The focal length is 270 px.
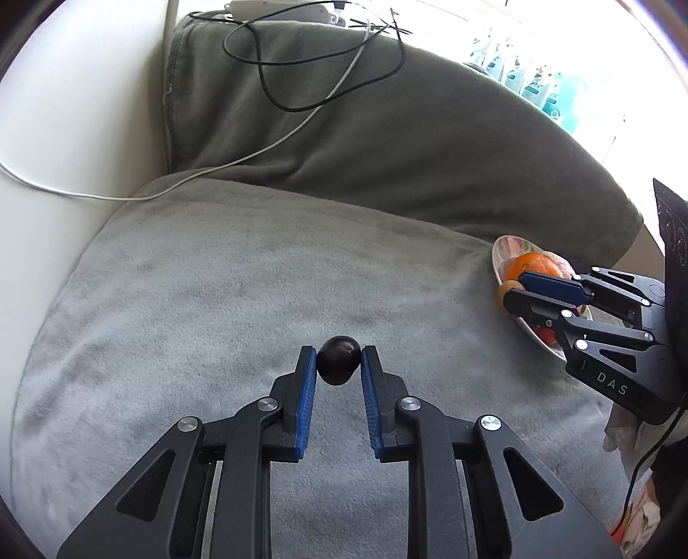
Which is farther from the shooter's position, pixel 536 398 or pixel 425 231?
pixel 425 231

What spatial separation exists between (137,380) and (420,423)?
0.159 meters

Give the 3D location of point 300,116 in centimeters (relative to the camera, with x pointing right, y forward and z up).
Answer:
(-4.2, 23.9, 18.2)

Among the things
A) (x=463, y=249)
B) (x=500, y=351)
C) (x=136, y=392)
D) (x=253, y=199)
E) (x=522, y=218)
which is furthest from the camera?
(x=522, y=218)

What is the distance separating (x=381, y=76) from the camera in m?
0.182

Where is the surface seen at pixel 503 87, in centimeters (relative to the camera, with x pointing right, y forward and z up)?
(18.2, 18.7, 22.1)

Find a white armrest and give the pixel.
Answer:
(65, 129)

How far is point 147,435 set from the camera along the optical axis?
103 millimetres

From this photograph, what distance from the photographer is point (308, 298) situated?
0.192m

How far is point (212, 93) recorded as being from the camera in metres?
0.206

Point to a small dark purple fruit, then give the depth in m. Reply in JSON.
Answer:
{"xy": [339, 359], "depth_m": 0.110}

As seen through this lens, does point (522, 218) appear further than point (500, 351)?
Yes

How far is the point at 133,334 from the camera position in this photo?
0.139 m

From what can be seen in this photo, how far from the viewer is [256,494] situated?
0.139 feet

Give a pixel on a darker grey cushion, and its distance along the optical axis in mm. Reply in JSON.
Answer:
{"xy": [387, 142], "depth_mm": 256}

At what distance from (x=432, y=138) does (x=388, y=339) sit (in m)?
0.219

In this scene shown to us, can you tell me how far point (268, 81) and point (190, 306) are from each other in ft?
0.744

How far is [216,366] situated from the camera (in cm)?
14.4

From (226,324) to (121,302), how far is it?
91 mm

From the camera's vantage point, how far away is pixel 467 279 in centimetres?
24.4
